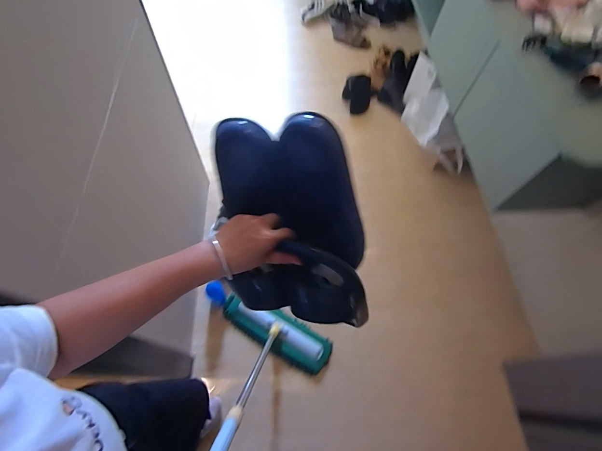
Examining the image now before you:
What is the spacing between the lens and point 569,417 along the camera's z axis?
1075 mm

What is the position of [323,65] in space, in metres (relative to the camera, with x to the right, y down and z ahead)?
(0.176, -1.231, 2.396)

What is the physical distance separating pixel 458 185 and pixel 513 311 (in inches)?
25.93

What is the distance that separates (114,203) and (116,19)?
1.487 ft

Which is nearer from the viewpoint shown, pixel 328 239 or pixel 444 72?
pixel 328 239

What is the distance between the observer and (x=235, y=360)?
128.0 cm

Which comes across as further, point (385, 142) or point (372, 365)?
point (385, 142)

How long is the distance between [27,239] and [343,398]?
119.5cm

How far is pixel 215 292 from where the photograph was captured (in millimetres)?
1347

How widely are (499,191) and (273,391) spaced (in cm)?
113.8

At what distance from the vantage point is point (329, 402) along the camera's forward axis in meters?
1.258

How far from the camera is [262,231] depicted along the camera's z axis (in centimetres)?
40.2

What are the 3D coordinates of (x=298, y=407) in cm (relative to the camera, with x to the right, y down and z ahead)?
(-1.1, 72.1, 123.7)

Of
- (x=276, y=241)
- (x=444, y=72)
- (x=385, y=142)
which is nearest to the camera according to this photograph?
(x=276, y=241)

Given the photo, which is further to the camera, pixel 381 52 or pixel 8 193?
pixel 381 52

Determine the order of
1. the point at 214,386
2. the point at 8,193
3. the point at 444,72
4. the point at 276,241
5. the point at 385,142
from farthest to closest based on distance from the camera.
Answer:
the point at 385,142 → the point at 444,72 → the point at 214,386 → the point at 8,193 → the point at 276,241

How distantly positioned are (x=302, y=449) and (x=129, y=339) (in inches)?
32.30

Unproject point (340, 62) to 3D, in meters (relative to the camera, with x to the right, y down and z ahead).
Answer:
(0.297, -1.233, 2.356)

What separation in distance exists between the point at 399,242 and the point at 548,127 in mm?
860

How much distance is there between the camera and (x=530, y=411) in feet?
3.952

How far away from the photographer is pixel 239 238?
41.0 cm

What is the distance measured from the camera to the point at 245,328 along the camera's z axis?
132.8cm

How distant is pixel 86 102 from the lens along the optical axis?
0.653m
